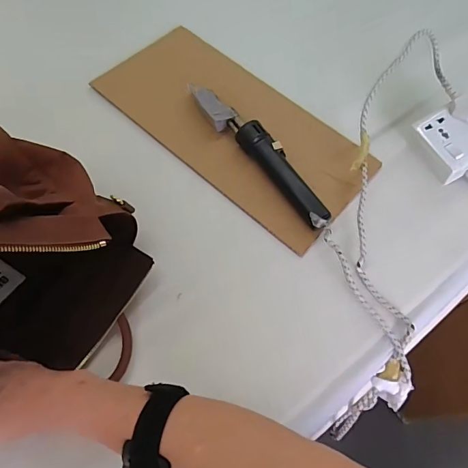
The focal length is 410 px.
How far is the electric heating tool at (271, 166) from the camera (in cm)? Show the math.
Edge pixels: (195, 87), (328, 223)
Physical size parallel to the image plane ≈ 24.9 cm
Apparent size = √((328 - 195)² + (223 - 87)²) = 190 px
Distance from the camera = focal length · physical size / apparent size = 410 · 24.9 / 190 = 53.7 cm
